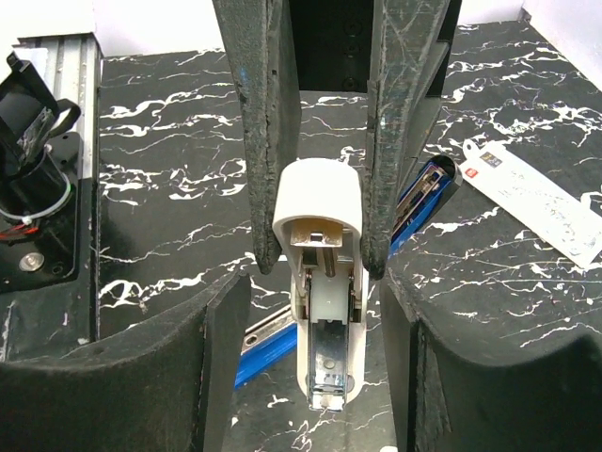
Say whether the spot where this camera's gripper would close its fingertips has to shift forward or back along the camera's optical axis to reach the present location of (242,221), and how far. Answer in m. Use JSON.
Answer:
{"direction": "forward", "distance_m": 0.276}

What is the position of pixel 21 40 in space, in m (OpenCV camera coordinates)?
(-0.387, -0.258, 0.598)

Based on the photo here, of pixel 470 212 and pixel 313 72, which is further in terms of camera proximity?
pixel 470 212

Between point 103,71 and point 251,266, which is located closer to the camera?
point 251,266

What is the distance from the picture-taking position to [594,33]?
0.59 m

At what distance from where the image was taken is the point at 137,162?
0.47 meters

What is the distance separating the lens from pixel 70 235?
40.7 cm

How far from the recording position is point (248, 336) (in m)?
0.34

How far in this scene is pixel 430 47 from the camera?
9.1cm

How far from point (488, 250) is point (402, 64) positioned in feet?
1.20

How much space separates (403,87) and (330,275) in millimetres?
53

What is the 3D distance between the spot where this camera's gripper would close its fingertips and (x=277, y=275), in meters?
0.24

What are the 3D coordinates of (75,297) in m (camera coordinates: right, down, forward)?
(-0.199, 0.063, 0.377)

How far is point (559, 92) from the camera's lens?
1.883ft

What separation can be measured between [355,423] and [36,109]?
0.36 m

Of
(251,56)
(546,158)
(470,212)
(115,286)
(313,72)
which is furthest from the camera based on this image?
(546,158)

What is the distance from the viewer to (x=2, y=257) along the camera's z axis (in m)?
0.39

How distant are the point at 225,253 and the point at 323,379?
0.948 feet

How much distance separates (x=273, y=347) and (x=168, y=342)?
10.40 inches

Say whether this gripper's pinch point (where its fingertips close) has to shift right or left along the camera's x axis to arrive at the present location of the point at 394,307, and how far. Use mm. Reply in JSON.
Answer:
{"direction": "right", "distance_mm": 20}

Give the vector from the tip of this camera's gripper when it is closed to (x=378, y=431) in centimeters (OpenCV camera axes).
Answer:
(5.6, 14.0, 15.9)

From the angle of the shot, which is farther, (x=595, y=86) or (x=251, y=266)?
(x=595, y=86)

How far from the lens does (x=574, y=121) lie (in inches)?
21.04

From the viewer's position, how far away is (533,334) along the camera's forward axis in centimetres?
35.4

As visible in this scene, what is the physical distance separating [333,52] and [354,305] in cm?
8.7

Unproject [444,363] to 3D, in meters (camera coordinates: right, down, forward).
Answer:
(0.023, 0.022, 0.063)

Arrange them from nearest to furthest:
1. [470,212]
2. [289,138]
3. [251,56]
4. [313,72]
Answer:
[251,56]
[289,138]
[313,72]
[470,212]
